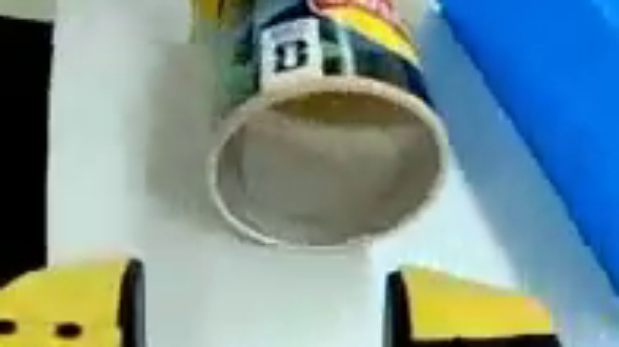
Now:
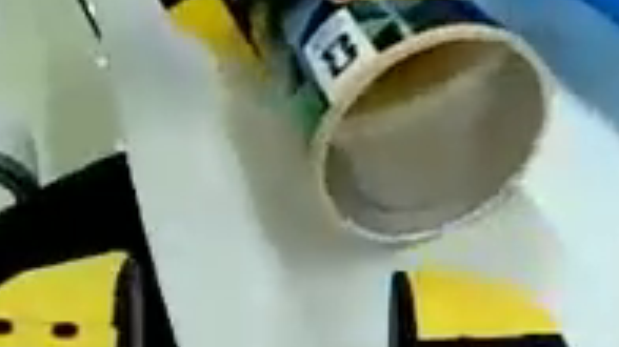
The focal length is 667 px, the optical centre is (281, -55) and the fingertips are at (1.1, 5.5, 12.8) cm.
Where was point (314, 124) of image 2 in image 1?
[237, 101]
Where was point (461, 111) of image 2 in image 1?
[364, 157]
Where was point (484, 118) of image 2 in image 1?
[380, 173]
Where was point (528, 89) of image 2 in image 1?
[428, 169]
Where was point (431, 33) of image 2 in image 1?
[375, 83]
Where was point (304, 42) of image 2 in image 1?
[266, 27]
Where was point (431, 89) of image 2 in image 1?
[347, 125]
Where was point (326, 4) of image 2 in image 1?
[302, 6]
